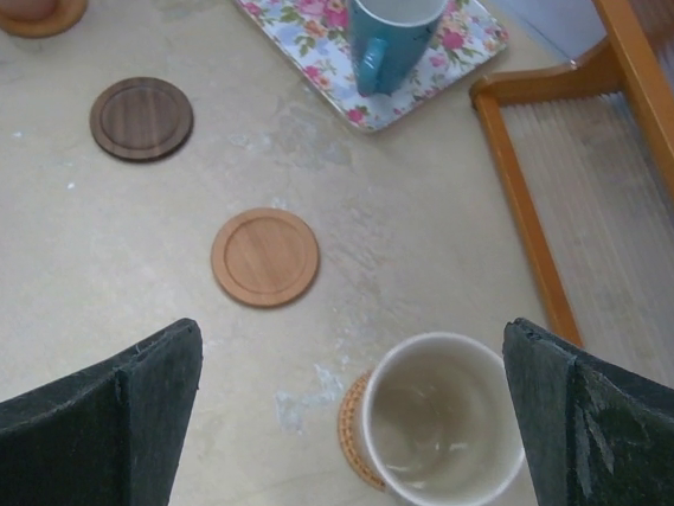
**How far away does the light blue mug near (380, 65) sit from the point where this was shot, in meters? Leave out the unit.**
0.419

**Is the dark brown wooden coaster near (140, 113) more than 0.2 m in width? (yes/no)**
no

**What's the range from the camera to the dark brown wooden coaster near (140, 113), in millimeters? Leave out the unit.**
465

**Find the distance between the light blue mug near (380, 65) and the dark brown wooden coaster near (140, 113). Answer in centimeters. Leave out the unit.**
22.3

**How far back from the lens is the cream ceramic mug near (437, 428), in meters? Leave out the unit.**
0.394

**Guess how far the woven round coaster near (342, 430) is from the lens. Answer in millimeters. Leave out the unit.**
400

